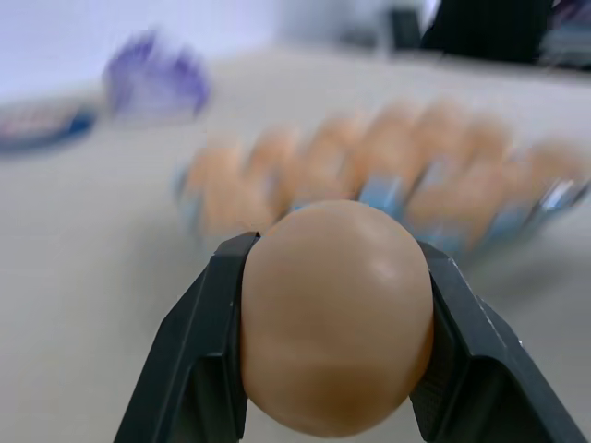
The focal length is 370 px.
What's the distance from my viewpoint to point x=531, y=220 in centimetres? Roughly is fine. about 19 centimetres
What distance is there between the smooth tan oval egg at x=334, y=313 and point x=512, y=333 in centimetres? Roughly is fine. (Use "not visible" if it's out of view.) about 3 centimetres
